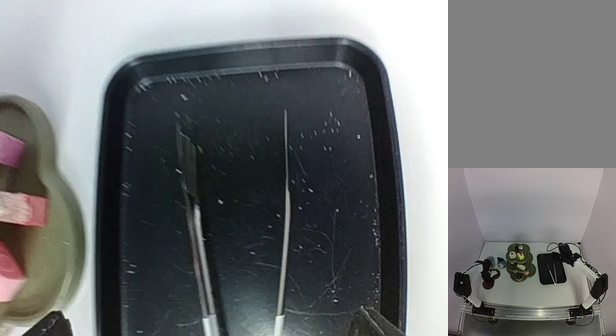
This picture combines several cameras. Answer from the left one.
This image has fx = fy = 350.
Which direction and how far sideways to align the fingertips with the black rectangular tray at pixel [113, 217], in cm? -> 8.2 cm left
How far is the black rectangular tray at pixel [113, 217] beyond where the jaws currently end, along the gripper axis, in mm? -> 173 mm
